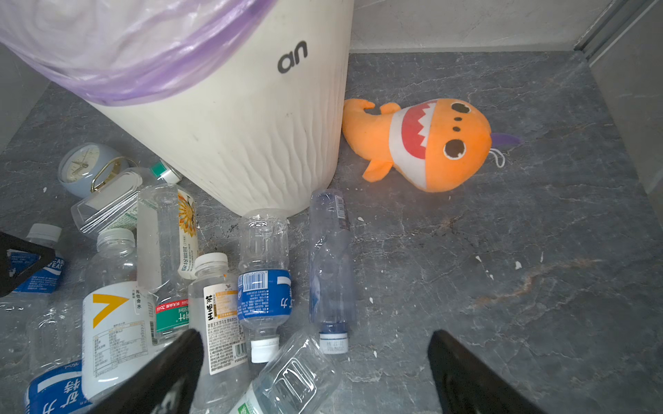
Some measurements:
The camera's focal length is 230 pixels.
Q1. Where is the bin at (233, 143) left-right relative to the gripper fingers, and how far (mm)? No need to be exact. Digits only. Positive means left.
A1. 61

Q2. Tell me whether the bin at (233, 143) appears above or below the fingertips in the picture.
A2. above

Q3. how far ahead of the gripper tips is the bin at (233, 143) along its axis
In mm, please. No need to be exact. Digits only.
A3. 119

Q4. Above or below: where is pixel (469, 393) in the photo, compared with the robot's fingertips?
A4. below

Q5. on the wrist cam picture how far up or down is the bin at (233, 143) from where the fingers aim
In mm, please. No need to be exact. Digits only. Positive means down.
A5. -48

